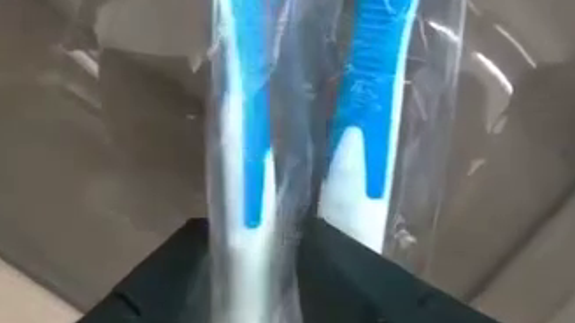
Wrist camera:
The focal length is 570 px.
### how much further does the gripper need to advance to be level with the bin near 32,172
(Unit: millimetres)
Looks like 22 mm.

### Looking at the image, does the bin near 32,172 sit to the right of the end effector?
no

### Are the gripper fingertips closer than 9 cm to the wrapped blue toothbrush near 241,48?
yes

